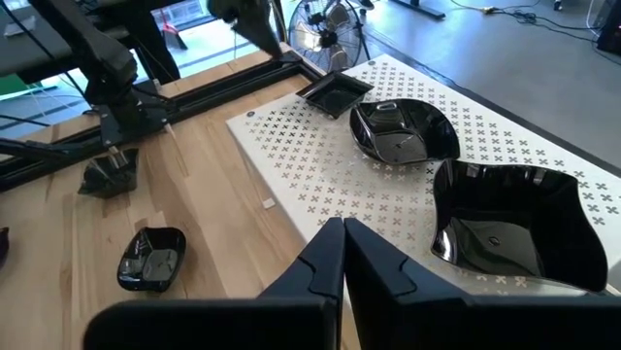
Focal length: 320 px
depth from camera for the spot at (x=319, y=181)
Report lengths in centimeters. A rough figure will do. 28 cm
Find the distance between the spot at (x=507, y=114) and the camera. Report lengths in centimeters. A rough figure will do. 188 cm
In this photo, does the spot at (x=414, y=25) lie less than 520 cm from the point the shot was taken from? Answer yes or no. yes
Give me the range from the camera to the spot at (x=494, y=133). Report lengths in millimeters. 291 mm
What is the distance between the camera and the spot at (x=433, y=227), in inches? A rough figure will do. 9 in
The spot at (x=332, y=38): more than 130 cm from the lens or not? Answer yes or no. yes
